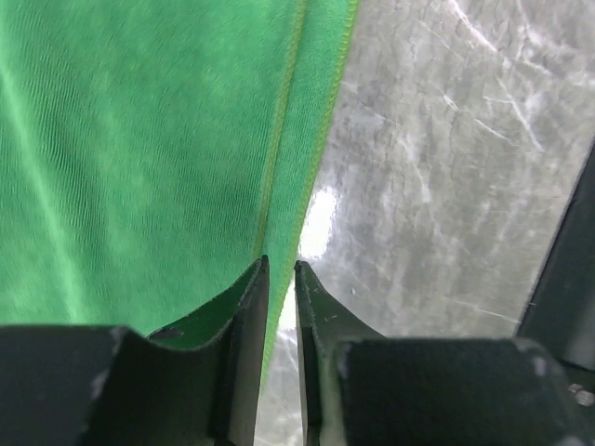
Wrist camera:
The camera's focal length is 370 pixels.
sideways move to the green towel at (164, 124) ... left 5.9 cm
the green towel at (164, 124) along-axis distance ahead of gripper ... 6.7 cm
